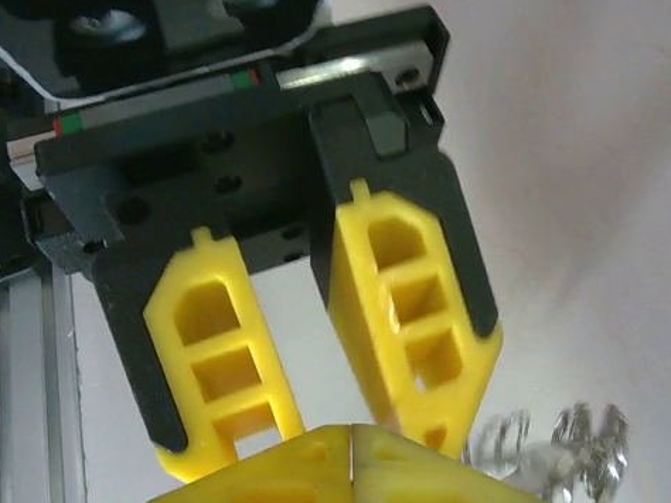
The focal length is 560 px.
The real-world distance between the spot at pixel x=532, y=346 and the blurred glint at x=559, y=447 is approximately 47 millimetres.
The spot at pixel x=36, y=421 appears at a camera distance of 306 millimetres.
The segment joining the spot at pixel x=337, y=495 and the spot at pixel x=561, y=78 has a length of 314 millimetres.
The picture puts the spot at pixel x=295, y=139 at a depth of 120 millimetres.
